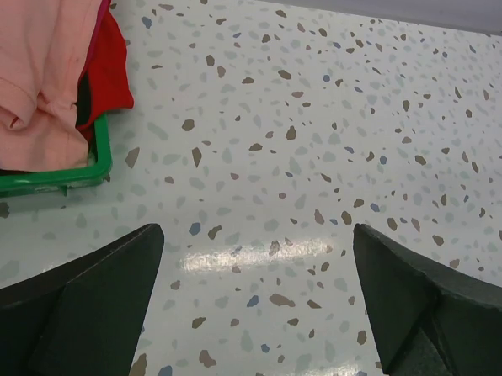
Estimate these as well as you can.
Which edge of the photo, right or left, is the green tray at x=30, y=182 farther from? right
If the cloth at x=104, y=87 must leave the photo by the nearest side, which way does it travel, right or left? left
